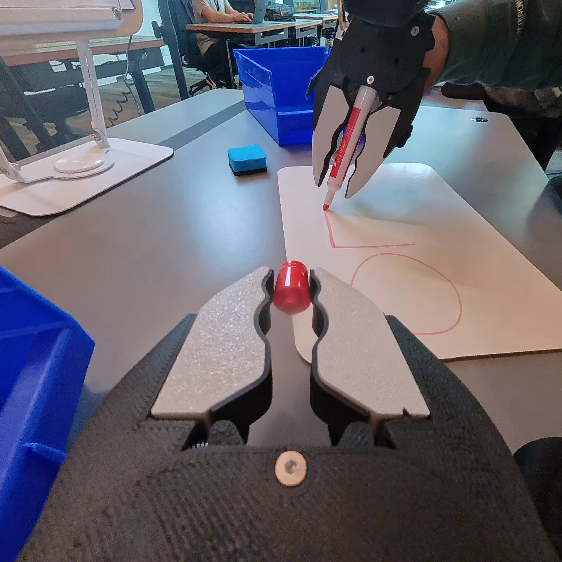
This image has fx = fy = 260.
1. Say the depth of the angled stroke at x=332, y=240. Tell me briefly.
Around 0.273 m.
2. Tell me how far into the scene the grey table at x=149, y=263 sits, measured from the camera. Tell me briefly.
The camera is 0.255 m from the grey table at x=149, y=263.
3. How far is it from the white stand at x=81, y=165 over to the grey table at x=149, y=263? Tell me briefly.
My estimate is 0.251 m.
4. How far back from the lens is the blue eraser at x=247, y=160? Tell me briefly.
Depth: 0.375 m.
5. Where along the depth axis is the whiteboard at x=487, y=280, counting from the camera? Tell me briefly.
Estimated at 0.226 m.
